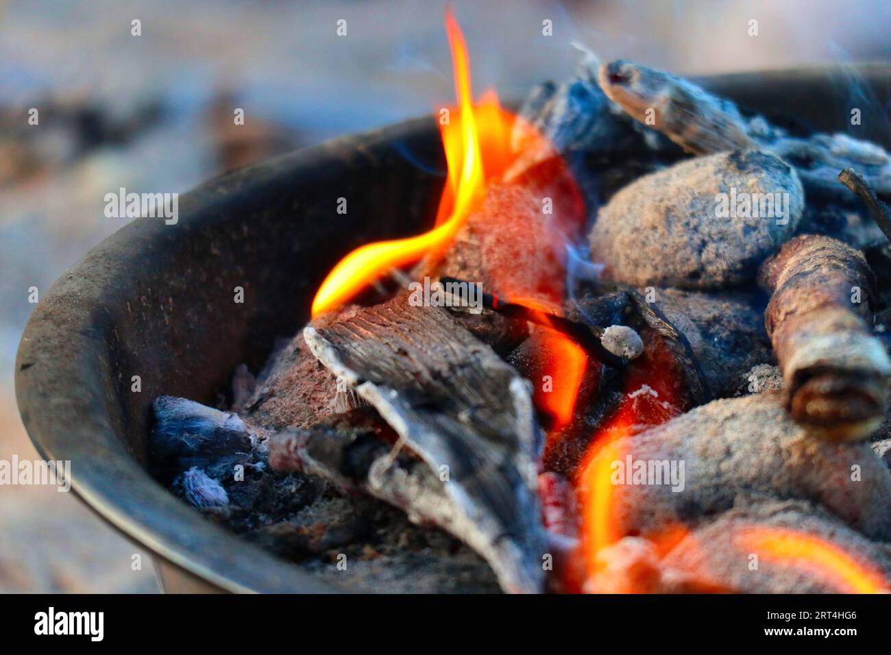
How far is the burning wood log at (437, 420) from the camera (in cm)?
56.5
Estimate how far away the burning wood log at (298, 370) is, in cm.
64.2
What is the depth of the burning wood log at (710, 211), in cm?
65.7
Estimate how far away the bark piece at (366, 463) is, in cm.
56.9
